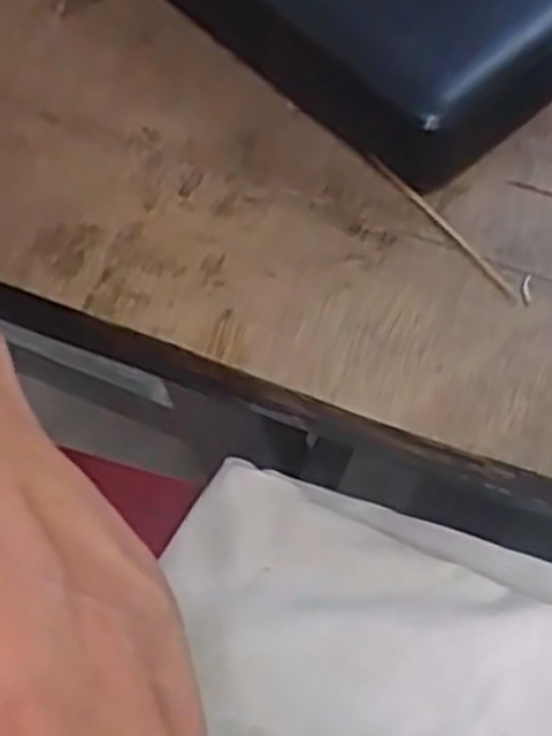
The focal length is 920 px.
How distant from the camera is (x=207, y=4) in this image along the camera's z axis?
0.941ft

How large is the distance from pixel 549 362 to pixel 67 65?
159mm

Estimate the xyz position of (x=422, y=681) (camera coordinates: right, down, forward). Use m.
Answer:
(0.034, 0.074, 0.207)

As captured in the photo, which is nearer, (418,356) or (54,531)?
(54,531)

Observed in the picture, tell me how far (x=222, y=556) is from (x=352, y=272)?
80mm

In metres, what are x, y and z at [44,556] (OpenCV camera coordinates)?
(-0.040, 0.033, 0.164)

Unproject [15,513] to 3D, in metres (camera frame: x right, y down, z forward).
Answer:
(-0.045, 0.026, 0.166)

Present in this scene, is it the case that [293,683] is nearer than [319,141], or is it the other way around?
[293,683]

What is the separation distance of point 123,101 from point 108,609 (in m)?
0.16

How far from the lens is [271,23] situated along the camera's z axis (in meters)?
0.27

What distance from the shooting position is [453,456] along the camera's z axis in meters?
0.22

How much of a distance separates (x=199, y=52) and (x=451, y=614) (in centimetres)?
17.3

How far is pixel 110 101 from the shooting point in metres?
0.28

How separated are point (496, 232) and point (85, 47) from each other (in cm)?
12.8

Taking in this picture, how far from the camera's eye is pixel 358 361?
0.755 feet

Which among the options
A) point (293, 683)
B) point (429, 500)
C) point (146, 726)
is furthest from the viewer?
point (429, 500)

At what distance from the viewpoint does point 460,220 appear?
249mm

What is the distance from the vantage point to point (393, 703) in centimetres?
20.4

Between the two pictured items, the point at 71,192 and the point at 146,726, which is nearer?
the point at 146,726

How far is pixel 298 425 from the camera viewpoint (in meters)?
0.24

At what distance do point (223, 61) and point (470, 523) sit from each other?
0.485ft

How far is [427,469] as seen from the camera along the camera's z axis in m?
0.23

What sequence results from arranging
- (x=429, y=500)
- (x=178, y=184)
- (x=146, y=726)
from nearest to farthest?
(x=146, y=726) → (x=429, y=500) → (x=178, y=184)
